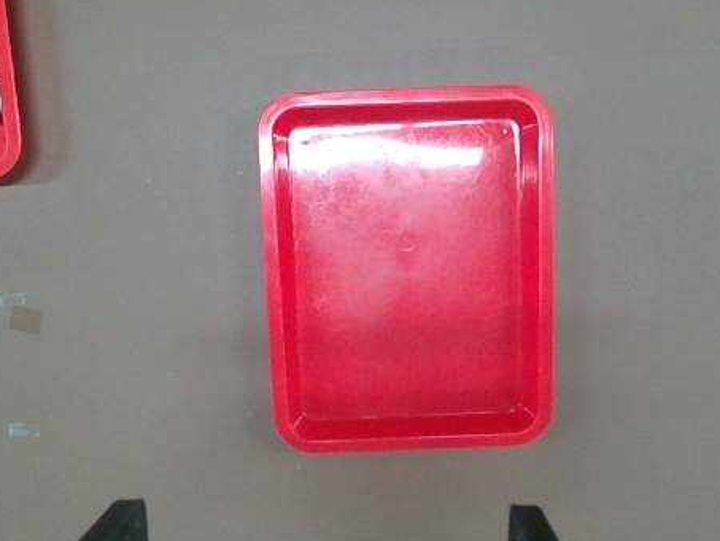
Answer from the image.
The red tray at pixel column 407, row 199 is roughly 10.3 in across.
